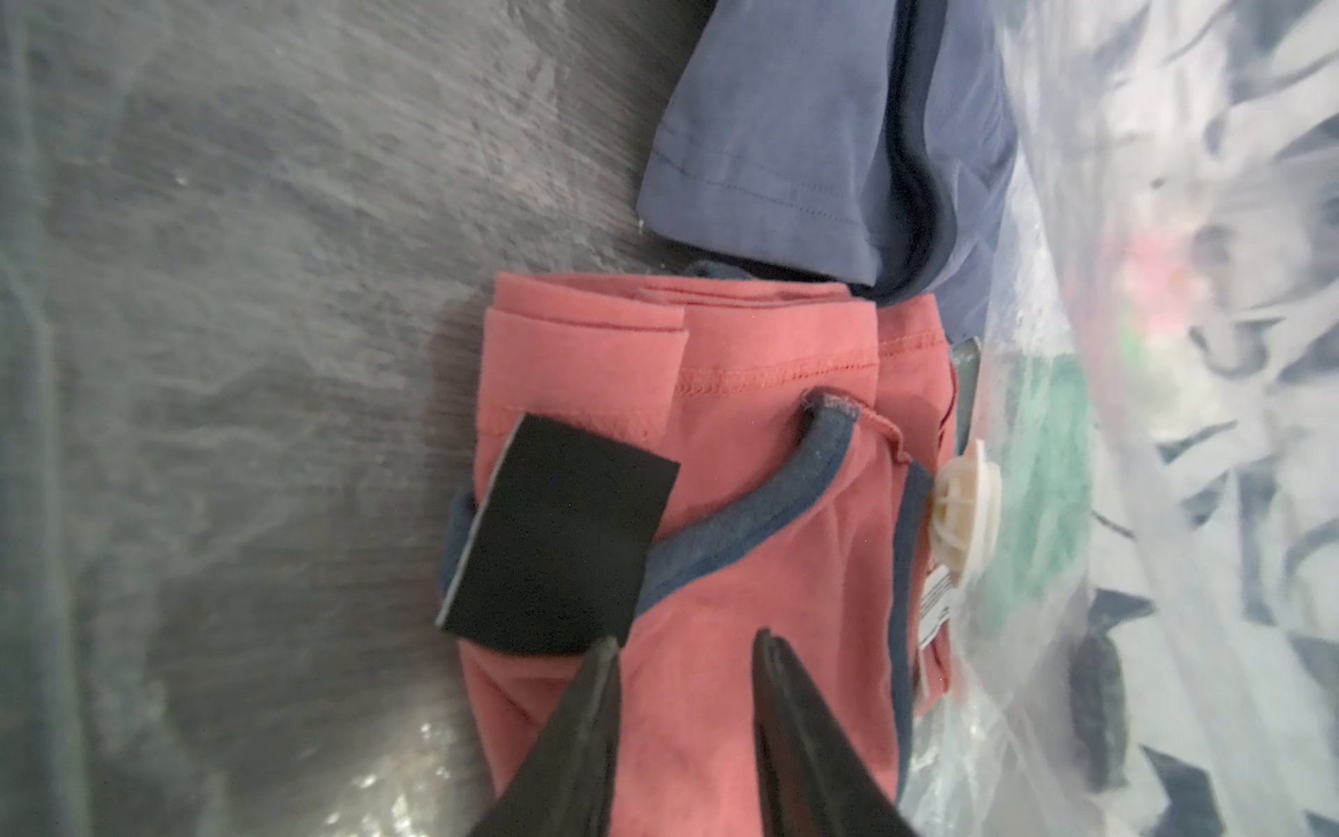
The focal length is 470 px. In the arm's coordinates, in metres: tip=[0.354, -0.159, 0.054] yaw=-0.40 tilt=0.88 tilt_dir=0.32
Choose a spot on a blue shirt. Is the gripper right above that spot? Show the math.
Blue shirt: pixel (798, 144)
Going straight down, the gripper lands at: (645, 659)
Error right in the picture ~ 0.046 m
Error up in the picture ~ 0.124 m
Picture right, in the arm's axes = (cos(yaw), sin(yaw)) = (cos(-0.40), sin(-0.40)) = (0.921, -0.389)
Picture up, in the arm's axes = (-sin(yaw), cos(yaw)) = (0.389, 0.921)
Move = error right * picture right + error up * picture up = 0.046 * (0.921, -0.389) + 0.124 * (0.389, 0.921) = (0.091, 0.096) m
Target = tip + move = (0.354, -0.159) + (0.091, 0.096) = (0.445, -0.063) m
Distance to move = sqrt(0.091**2 + 0.096**2) = 0.132 m
Lined up (within 0.02 m)? 0.132 >= 0.02, so no
